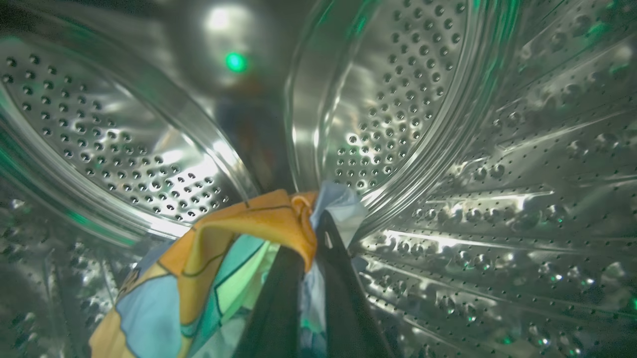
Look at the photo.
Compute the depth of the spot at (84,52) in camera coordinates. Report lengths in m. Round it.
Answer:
about 0.21 meters
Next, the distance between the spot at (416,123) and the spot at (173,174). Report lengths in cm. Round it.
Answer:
about 29 centimeters
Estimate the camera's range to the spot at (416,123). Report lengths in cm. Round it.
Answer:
about 29 centimeters
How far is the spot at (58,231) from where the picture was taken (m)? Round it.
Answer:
about 0.25 meters
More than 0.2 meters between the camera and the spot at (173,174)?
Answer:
yes
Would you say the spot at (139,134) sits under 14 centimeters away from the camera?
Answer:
no
